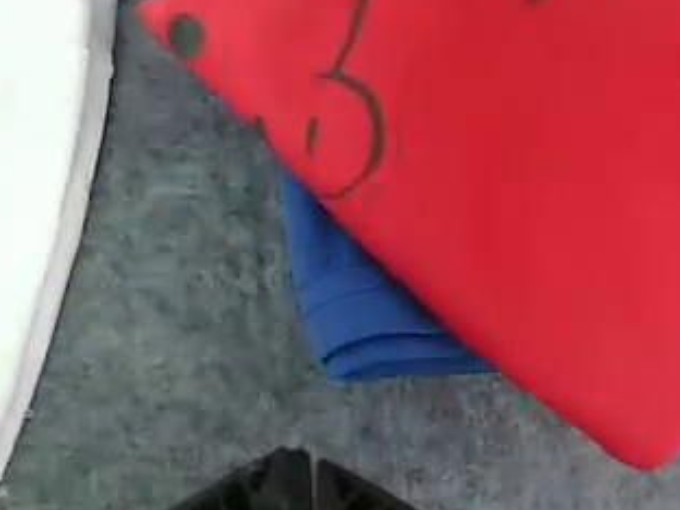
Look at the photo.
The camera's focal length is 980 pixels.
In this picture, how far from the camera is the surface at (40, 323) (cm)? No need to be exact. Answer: 24 centimetres or so.
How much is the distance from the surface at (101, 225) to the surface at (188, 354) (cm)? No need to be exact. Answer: I get 4 centimetres.
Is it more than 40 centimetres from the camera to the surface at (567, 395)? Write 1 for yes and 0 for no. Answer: 0
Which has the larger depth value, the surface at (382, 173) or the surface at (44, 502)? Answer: The surface at (44, 502) is the more distant one.
